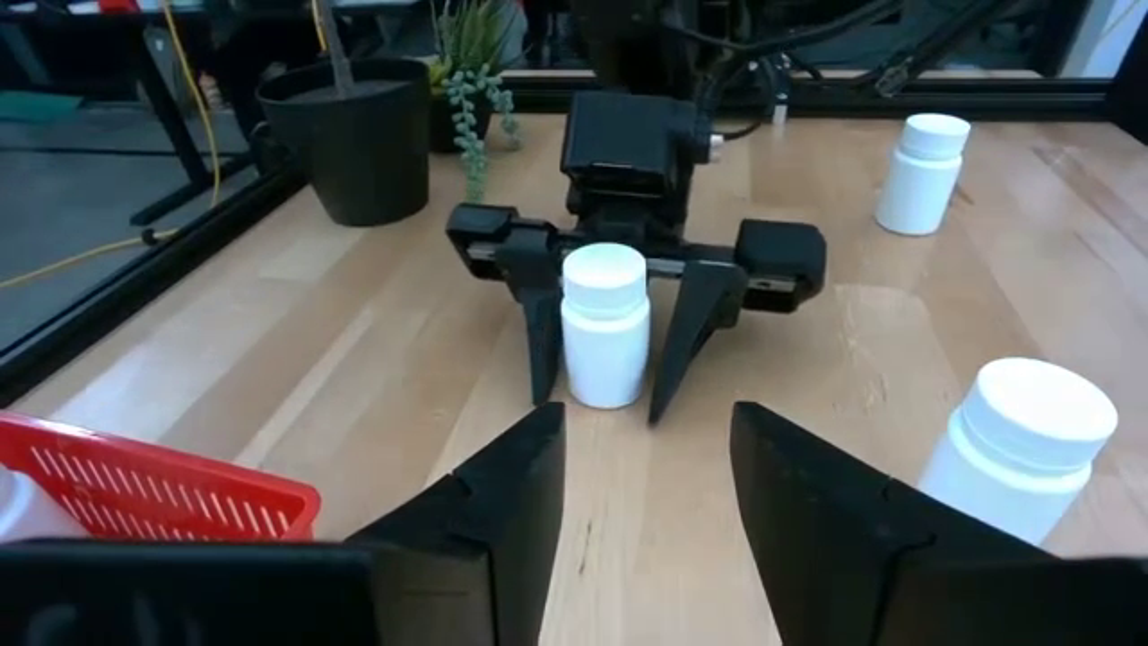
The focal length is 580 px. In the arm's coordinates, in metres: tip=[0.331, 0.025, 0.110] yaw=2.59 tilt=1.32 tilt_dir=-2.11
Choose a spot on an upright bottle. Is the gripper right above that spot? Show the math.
Upright bottle: at (605, 327)
Spot straight below the gripper: below the image
Error right in the image ≈ -0.002 m
Error up in the image ≈ 0.125 m
Image right, in the arm's axes = (cos(yaw), sin(yaw)) = (cos(2.59), sin(2.59)) = (-0.852, 0.524)
Image up, in the arm's axes = (-sin(yaw), cos(yaw)) = (-0.524, -0.852)
Move = error right * image right + error up * image up = -0.002 * (-0.852, 0.524) + 0.125 * (-0.524, -0.852) = (-0.064, -0.108) m
Target = tip + move = (0.331, 0.025) + (-0.064, -0.108) = (0.267, -0.083) m
Length of the move = sqrt((-0.064)^2 + (-0.108)^2) = 0.126 m
Lined up (within 0.02 m)? 0.126 >= 0.02, so no
